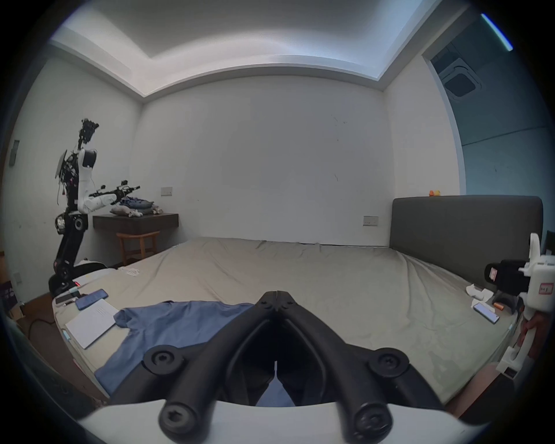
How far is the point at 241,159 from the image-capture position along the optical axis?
1.490 m

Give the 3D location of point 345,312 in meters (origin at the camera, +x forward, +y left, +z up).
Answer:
(0.484, -0.236, -0.312)

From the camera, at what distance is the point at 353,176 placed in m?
1.457

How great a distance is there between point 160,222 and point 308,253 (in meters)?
1.370

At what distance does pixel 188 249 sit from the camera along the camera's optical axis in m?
1.123

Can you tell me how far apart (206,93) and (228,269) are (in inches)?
77.10

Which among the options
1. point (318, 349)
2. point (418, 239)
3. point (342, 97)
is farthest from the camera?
point (342, 97)

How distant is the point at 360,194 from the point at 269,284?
1277 millimetres

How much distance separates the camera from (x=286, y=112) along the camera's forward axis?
4.664 ft

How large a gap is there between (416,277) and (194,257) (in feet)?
4.460

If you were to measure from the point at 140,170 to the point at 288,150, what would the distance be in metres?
1.844

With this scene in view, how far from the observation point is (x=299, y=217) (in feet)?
4.991

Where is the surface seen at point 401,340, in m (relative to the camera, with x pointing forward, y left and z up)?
(0.299, -0.354, -0.337)

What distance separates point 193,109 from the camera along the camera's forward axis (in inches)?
56.92

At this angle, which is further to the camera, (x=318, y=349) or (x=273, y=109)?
(x=273, y=109)

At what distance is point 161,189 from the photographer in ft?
5.122

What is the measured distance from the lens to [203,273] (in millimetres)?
759

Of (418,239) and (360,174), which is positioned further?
(360,174)

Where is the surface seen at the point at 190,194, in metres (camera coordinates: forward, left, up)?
(1.550, 0.914, 0.299)

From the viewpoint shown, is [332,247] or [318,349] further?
[332,247]

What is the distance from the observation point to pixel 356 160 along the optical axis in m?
1.438

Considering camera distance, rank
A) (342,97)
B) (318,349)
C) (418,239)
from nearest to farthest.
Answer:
(318,349)
(418,239)
(342,97)

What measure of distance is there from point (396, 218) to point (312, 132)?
1.189 meters
